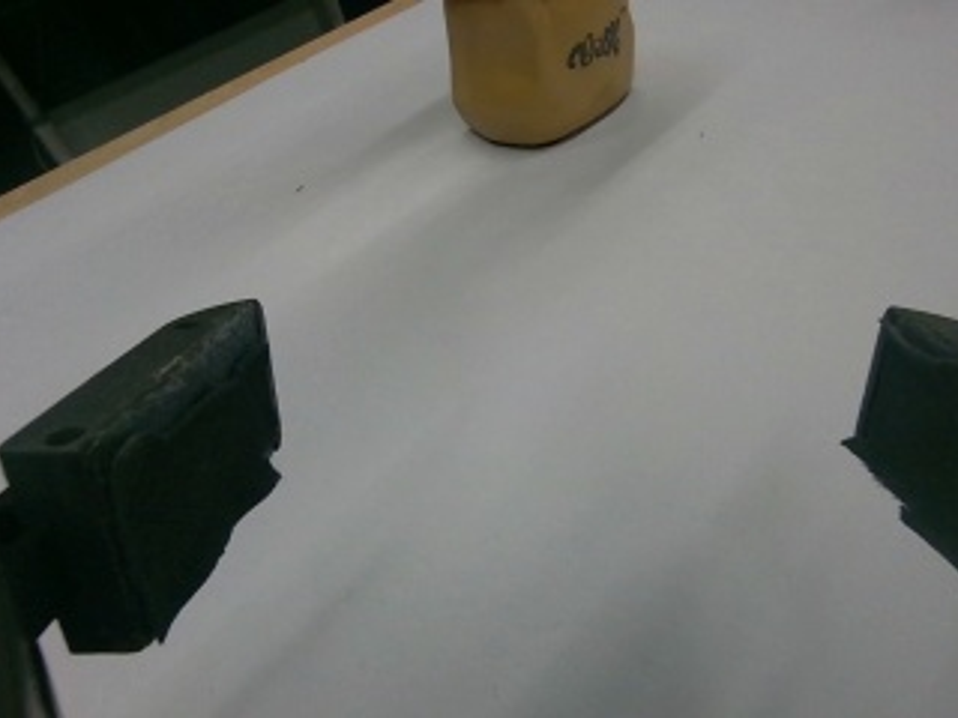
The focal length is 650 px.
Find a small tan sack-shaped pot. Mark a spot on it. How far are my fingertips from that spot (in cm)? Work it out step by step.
Where the fingertips would meet: pixel (578, 370), depth ≈ 11.2 cm
Small tan sack-shaped pot: pixel (540, 67), depth ≈ 25.4 cm
Forward = object depth - fingertip depth = 25.4 - 11.2 = 14.2 cm
Right of the fingertips ≈ -0.2 cm
Down from the fingertips ≈ -11.6 cm
Distance = sqrt(forward^2 + right^2 + down^2) = sqrt(14.2^2 + (-0.2)^2 + (-11.6)^2) = 18.3 cm
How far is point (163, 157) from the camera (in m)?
0.353
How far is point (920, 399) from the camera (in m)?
0.081
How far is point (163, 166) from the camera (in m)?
0.344
